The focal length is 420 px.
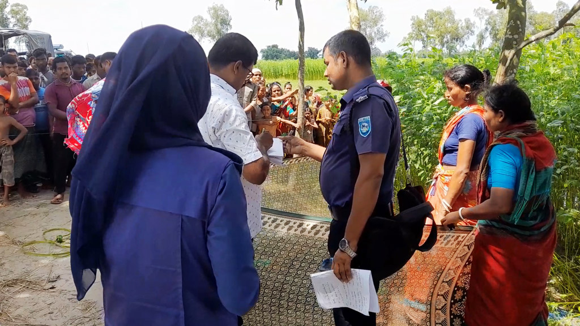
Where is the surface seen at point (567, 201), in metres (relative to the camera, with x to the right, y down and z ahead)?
(2.05, 0.29, 3.08)

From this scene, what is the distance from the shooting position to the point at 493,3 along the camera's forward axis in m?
3.36

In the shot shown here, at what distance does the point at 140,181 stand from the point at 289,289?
73.9 inches

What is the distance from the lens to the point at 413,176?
12.7ft

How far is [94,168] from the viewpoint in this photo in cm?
104

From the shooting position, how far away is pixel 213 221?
103cm

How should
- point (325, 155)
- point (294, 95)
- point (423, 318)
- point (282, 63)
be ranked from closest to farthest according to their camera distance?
point (325, 155)
point (423, 318)
point (294, 95)
point (282, 63)

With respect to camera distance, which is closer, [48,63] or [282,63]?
[48,63]

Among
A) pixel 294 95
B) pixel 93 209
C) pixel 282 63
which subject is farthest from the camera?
pixel 282 63

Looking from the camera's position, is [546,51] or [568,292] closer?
[568,292]

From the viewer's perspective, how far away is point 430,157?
12.1ft

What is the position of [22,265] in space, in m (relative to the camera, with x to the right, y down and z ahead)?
(-2.27, 0.87, 3.54)

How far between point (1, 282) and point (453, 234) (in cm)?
332

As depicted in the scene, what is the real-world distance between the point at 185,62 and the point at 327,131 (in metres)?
7.31

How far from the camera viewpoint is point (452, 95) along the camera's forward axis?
2.57 meters

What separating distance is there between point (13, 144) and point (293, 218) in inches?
148

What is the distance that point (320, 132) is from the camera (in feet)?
27.4

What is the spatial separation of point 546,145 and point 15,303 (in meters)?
3.46

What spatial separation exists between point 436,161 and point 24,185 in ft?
16.6

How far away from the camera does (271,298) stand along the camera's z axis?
8.70 feet

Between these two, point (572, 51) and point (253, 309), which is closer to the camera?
point (253, 309)

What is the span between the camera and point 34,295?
3.06 meters

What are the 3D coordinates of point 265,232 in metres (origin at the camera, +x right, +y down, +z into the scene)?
(-0.20, 0.56, 3.32)
